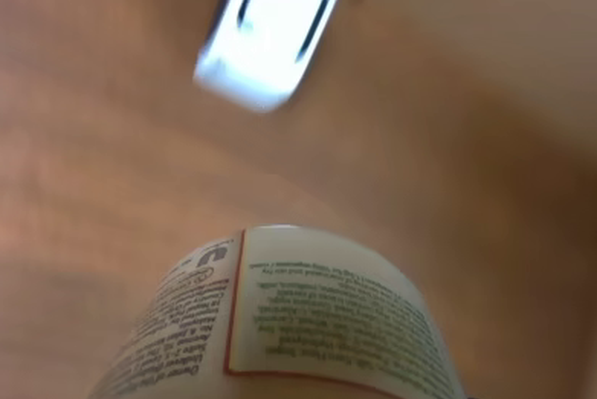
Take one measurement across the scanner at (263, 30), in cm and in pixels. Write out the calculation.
Physical span ~ 9.2 cm
Edges: (220, 12), (315, 52)
Span in pixels = sqrt((315 - 220)**2 + (52 - 12)**2) = 103 px
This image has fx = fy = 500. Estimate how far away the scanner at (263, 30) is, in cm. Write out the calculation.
Distance from the camera = focal length * physical span / span in pixels = 500 * 9.2 / 103 = 44.7 cm
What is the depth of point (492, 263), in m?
0.698
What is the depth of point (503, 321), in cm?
71.6
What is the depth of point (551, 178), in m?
0.758
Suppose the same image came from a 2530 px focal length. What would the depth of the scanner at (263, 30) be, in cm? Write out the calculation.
Distance from the camera = focal length * physical span / span in pixels = 2530 * 9.2 / 103 = 226.0 cm
